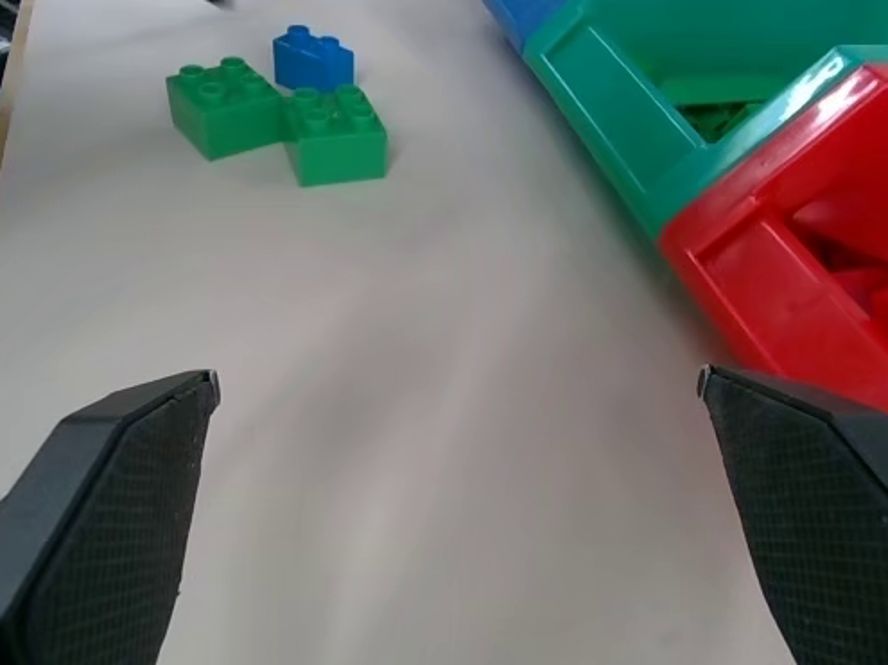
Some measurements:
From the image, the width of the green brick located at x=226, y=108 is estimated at 4.1 cm.
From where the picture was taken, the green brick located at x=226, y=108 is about 24.7 cm away.
